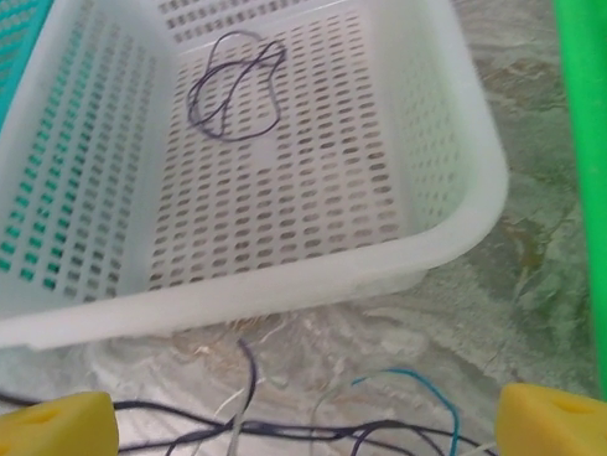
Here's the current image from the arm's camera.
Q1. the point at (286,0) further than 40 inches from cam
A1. Nope

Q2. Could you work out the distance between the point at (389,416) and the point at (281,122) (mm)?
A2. About 222 millimetres, straight-line.

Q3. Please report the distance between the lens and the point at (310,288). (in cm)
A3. The camera is 17.2 centimetres from the point at (310,288).

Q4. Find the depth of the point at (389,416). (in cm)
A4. Maybe 24.1 centimetres.

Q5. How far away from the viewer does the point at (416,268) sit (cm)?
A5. Roughly 16.6 centimetres from the viewpoint.

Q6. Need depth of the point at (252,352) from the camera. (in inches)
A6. The point at (252,352) sits about 11.1 inches away.

